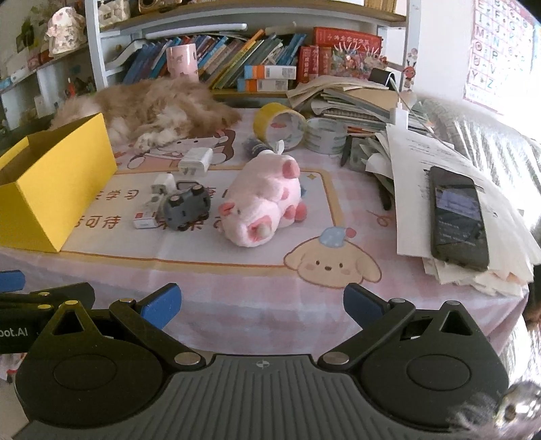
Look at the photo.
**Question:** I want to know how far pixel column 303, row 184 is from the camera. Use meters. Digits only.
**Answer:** 0.364

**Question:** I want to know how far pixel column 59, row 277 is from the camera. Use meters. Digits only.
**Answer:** 0.243

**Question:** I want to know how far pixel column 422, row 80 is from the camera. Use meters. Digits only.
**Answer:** 0.739

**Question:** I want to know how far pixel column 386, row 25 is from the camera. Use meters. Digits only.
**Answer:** 0.531

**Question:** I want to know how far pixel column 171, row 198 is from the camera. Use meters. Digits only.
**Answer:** 0.270

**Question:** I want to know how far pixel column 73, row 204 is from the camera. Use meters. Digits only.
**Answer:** 0.293

